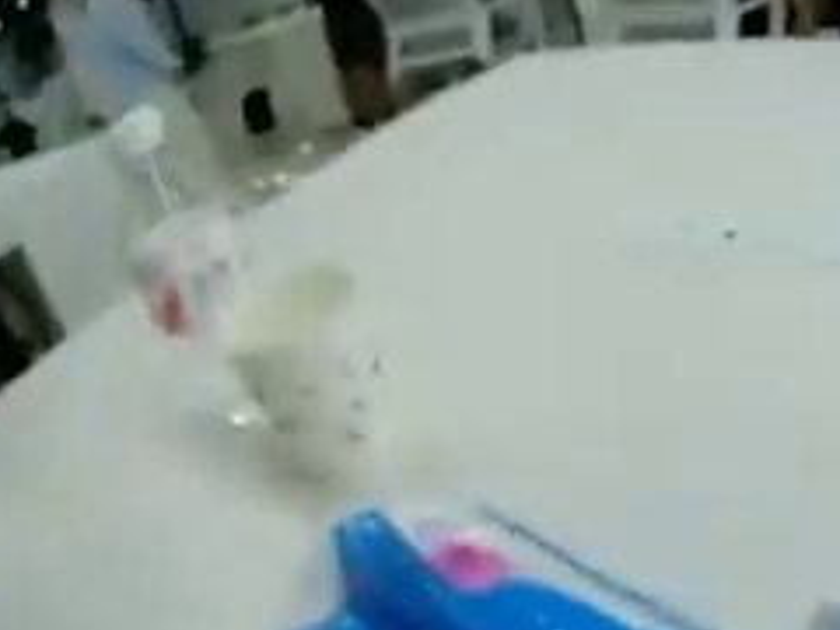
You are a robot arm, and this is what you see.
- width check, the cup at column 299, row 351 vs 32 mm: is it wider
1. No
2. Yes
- 2
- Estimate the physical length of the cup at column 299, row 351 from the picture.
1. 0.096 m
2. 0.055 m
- 1
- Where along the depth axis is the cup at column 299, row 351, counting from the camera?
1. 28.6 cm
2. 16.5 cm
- 1
